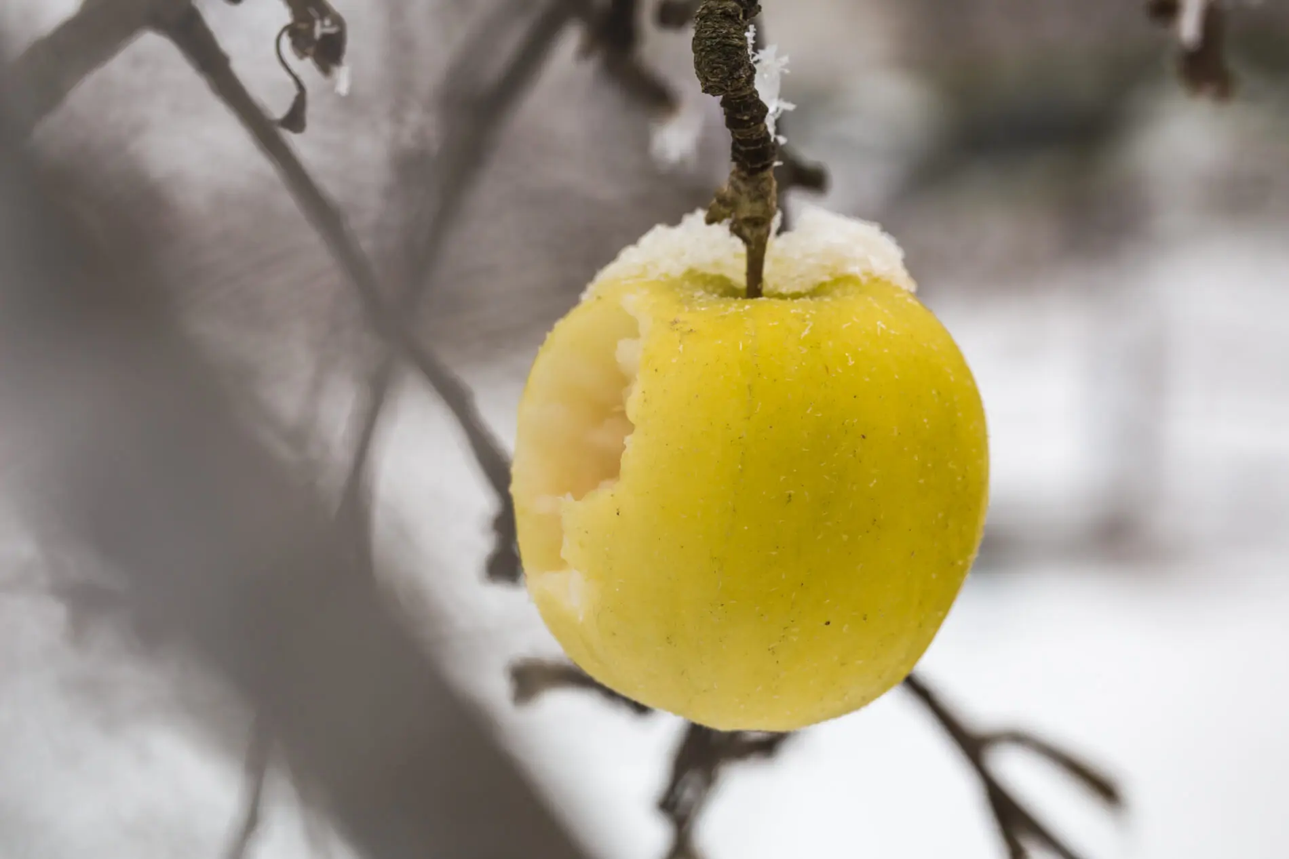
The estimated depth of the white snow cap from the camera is 0.173 m.
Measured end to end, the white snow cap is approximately 0.046 m.
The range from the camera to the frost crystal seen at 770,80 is 0.156 m.
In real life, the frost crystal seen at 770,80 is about 0.017 m long.
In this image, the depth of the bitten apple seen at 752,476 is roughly 0.147 m.
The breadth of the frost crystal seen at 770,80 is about 0.004 m.
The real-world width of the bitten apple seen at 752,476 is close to 0.070 m.
